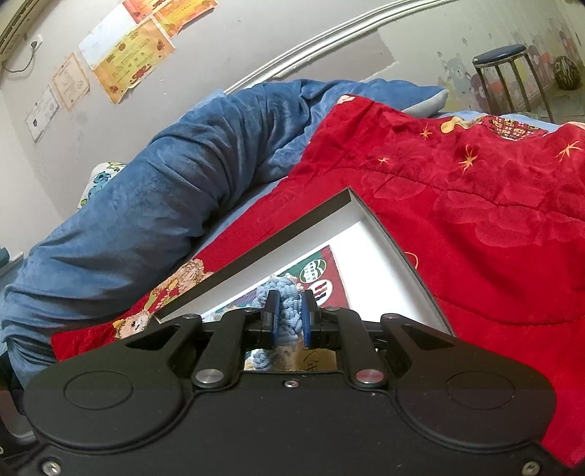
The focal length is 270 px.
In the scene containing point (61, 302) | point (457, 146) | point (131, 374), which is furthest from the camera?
point (61, 302)

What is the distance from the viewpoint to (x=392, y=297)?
18.1 centimetres

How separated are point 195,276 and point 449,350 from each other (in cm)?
46.6

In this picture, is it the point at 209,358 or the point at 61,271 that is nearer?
the point at 209,358

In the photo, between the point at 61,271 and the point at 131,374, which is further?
the point at 61,271

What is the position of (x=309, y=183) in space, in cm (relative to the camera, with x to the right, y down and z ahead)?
(3.5, -8.8, 50.0)

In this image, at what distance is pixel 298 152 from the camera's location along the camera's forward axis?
2.135 ft

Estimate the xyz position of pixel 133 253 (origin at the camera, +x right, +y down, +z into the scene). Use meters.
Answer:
(-0.361, 0.053, 0.553)

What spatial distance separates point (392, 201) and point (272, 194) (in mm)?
318

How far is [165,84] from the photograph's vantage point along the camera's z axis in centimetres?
96.2

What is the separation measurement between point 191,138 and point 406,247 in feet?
1.82

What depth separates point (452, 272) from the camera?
166 millimetres

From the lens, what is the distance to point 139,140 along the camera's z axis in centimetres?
103.9

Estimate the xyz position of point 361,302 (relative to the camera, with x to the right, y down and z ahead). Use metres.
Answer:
(0.052, 0.053, 0.194)

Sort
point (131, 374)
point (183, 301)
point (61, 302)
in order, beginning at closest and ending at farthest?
point (131, 374)
point (183, 301)
point (61, 302)

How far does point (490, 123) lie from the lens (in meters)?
0.24

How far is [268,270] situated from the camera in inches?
11.98

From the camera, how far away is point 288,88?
2.340 feet

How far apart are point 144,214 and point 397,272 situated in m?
0.55

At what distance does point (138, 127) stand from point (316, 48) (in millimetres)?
841

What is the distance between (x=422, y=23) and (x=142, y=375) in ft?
4.86

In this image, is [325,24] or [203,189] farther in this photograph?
[325,24]

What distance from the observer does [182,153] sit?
0.59 meters
